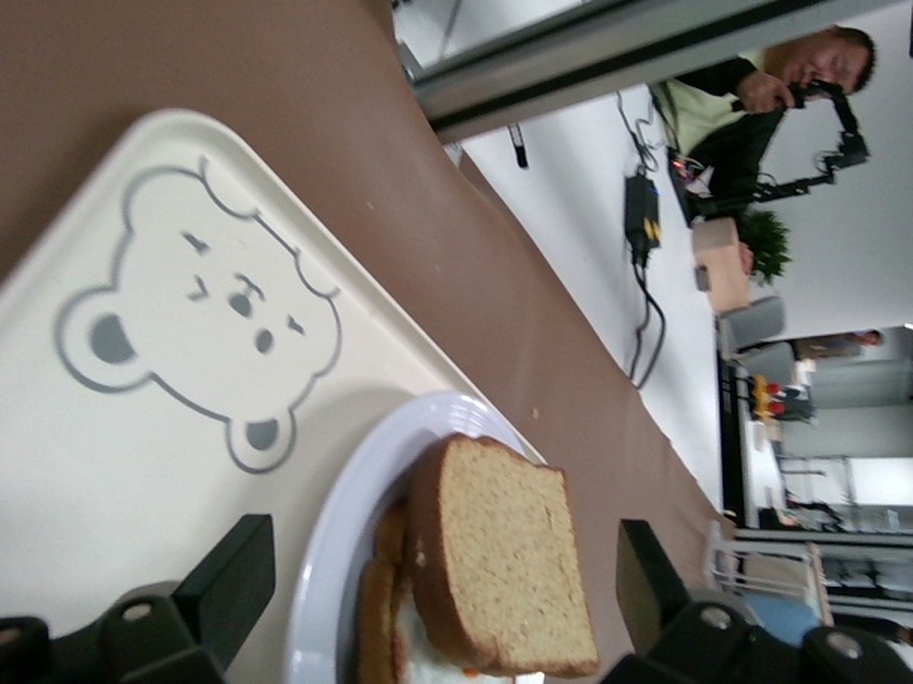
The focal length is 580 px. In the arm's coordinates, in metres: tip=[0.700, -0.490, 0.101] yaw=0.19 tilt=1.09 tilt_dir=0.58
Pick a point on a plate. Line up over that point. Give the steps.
Plate: at (375, 477)
Going straight down, the gripper lands at: (209, 537)
Offset right in the picture ≈ 0.056 m
Offset up in the picture ≈ 0.022 m
Picture right, in the arm's axes = (cos(yaw), sin(yaw)) = (cos(0.19), sin(0.19)) = (0.982, 0.189)
Picture up, in the arm's axes = (-sin(yaw), cos(yaw)) = (-0.189, 0.982)
Move = offset right * picture right + offset up * picture up = 0.056 * (0.982, 0.189) + 0.022 * (-0.189, 0.982) = (0.051, 0.032) m
Target = tip + move = (0.700, -0.490) + (0.051, 0.032) = (0.751, -0.458) m
Distance to move = sqrt(0.051^2 + 0.032^2) = 0.060 m
Already lined up (within 0.02 m)? 0.060 >= 0.02, so no
